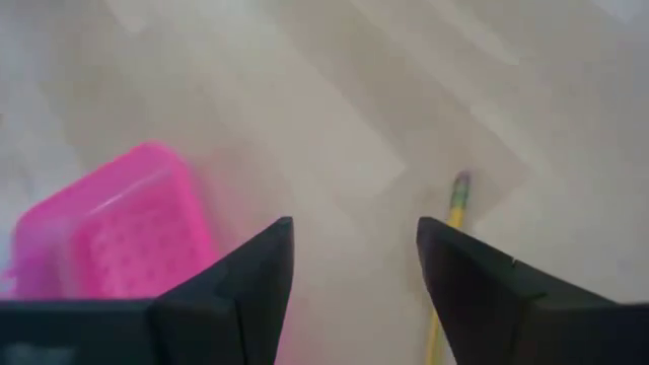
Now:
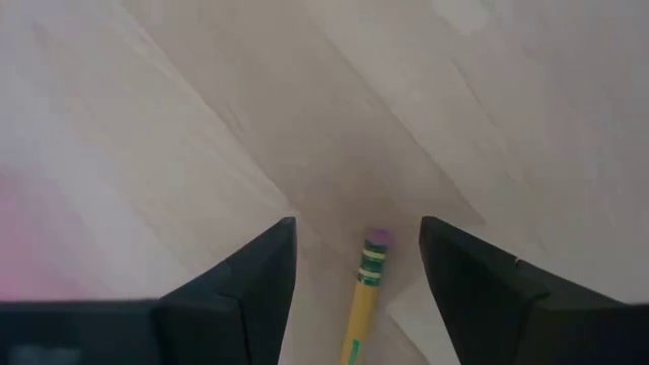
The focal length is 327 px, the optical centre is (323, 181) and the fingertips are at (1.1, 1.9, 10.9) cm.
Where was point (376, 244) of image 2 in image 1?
[462, 182]
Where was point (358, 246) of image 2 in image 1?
[450, 184]
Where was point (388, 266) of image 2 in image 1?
[471, 196]
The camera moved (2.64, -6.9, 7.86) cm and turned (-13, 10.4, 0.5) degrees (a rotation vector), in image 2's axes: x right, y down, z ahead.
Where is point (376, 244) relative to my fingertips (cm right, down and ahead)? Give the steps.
Same point in image 1: (462, 182)
Lens distortion: small
Corrected for the turn = (462, 182) rotated by (13, -10.4, -0.5) degrees = (398, 108)
Shift in y = 108 − 244 = -136 px
Pixels from centre = 108 − 181 = -73 px
Depth = (focal length × move down − pixels from centre × move ahead) ÷ shift = (327 × (-6.9) − (-73) × 7.86) ÷ (-136) = (-2256.3 − (-573.78)) ÷ (-136) = -1682.52 ÷ (-136) = 12.4 cm
Right of the camera = (x − centre x) × depth ÷ focal length = (376 − 323) × 12.4 ÷ 327 = 2.0 cm
Down from the camera = (y − centre y) × depth ÷ focal length = (244 − 181) × 12.4 ÷ 327 = 2.4 cm
Offset = (right, down, depth) − fingertips = (2.0, 2.4, 12.4) − (1.1, 1.9, 10.9) = (0.9, 0.5, 1.5) cm
Between the fingers? maybe
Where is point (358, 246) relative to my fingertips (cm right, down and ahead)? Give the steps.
Same point in image 1: (450, 184)
Lens distortion: small
Corrected for the turn = (450, 184) rotated by (13, -10.4, -0.5) degrees = (387, 109)
Shift in y = 109 − 246 = -137 px
Pixels from centre = 109 − 181 = -72 px
Depth = (focal length × move down − pixels from centre × move ahead) ÷ shift = (327 × (-6.9) − (-72) × 7.86) ÷ (-137) = (-2256.3 − (-565.92)) ÷ (-137) = -1690.38 ÷ (-137) = 12.3 cm
Right of the camera = (x − centre x) × depth ÷ focal length = (358 − 323) × 12.3 ÷ 327 = 1.3 cm
Down from the camera = (y − centre y) × depth ÷ focal length = (246 − 181) × 12.3 ÷ 327 = 2.4 cm
Offset = (right, down, depth) − fingertips = (1.3, 2.4, 12.3) − (1.1, 1.9, 10.9) = (0.2, 0.5, 1.4) cm
Between the fingers? maybe
